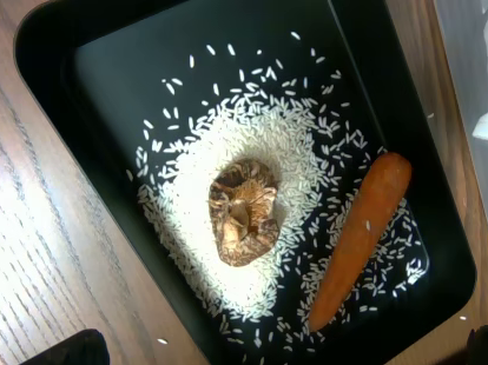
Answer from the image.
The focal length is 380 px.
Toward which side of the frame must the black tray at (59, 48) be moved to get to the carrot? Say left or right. right
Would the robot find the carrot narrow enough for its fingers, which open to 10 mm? Nope
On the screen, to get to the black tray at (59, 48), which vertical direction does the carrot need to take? up
